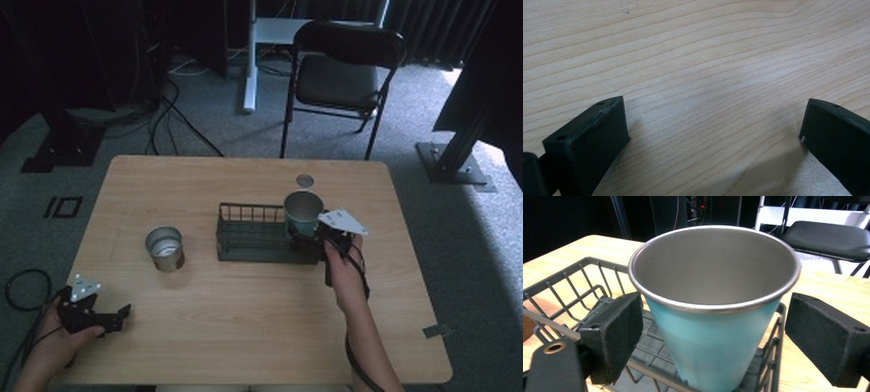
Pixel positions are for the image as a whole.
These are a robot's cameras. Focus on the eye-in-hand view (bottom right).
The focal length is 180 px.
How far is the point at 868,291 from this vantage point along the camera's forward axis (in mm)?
301

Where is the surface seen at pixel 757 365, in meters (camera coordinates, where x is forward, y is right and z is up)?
(0.172, 0.060, -0.069)

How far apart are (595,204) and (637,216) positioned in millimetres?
283

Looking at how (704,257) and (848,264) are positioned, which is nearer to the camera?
(704,257)

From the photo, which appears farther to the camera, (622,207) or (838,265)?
(838,265)

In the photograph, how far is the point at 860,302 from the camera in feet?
0.92

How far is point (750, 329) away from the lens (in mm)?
78

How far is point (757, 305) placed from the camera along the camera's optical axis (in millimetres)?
65

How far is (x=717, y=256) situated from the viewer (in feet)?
0.43

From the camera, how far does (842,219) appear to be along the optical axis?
52.81 inches

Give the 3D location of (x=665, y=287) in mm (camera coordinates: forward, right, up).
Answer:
(124, -21, 5)

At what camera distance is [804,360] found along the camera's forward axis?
21.0cm

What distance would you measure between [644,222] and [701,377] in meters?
1.49

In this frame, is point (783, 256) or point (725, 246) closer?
point (783, 256)

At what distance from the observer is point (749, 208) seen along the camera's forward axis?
175.1 centimetres

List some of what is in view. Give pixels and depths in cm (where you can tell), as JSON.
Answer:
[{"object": "upright teal metal cup", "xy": [713, 306], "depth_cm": 6.3}, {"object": "dark wire basket", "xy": [572, 290]}]

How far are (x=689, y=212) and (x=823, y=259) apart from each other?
51.03 inches

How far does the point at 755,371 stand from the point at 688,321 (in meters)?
0.13
